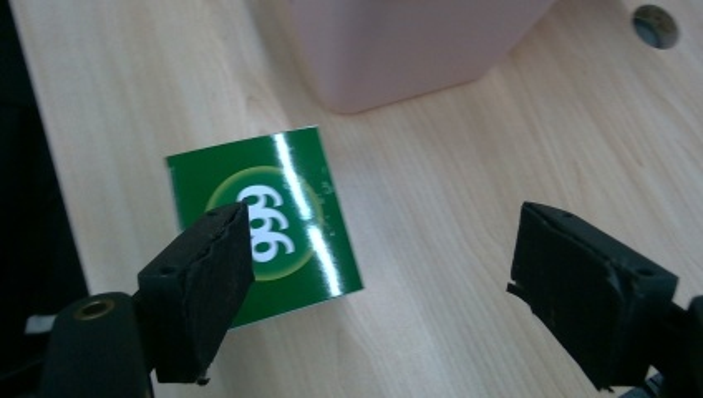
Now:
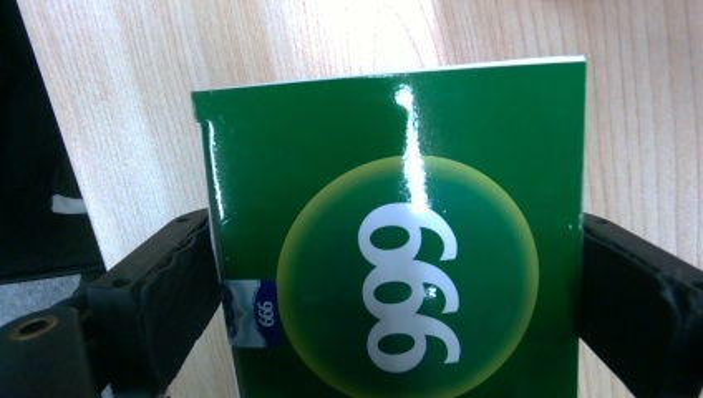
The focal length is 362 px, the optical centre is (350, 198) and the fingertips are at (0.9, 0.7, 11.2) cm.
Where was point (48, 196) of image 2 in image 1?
[25, 319]
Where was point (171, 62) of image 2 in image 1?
[139, 157]
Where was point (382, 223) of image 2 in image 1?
[246, 195]
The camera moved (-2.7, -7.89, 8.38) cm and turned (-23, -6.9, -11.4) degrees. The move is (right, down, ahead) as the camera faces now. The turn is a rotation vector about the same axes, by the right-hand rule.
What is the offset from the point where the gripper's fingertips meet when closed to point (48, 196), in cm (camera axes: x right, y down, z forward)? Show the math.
Same point in image 1: (25, 319)
Lens distortion: small
With the camera's turn undone = (25, 319) rotated by (23, 6.9, 11.4) degrees = (99, 111)
Shift in y = 111 - 196 = -85 px
Pixels from centre = 111 - 198 = -87 px
Depth = (focal length * move down - pixels from centre * move ahead) / shift = (362 * (-7.89) - (-87) * 8.38) / (-85) = (-2856.18 - (-729.06)) / (-85) = -2127.12 / (-85) = 25.0 cm
Right of the camera: about -21.1 cm
Down from the camera: about -0.1 cm
From the fingertips = (right, down, depth) - fingertips = (-21.1, -0.1, 25.0) - (0.9, 0.7, 11.2) = (-22.0, -0.8, 13.8) cm
Would the fingertips close on that exact spot? no
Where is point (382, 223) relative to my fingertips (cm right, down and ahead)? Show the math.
Same point in image 1: (246, 195)
Lens distortion: small
With the camera's turn undone = (246, 195) rotated by (23, 6.9, 11.4) degrees = (302, 25)
Shift in y = 25 - 223 = -198 px
Pixels from centre = 25 - 198 = -173 px
Depth = (focal length * move down - pixels from centre * move ahead) / shift = (362 * (-7.89) - (-173) * 8.38) / (-198) = (-2856.18 - (-1449.74)) / (-198) = -1406.44 / (-198) = 7.1 cm
Right of the camera = (x - centre x) * depth / focal length = (382 - 350) * 7.1 / 362 = 0.6 cm
Down from the camera = (y - centre y) * depth / focal length = (223 - 198) * 7.1 / 362 = 0.5 cm
From the fingertips = (right, down, depth) - fingertips = (0.6, 0.5, 7.1) - (0.9, 0.7, 11.2) = (-0.3, -0.2, -4.1) cm
Would the fingertips close on that exact spot? maybe
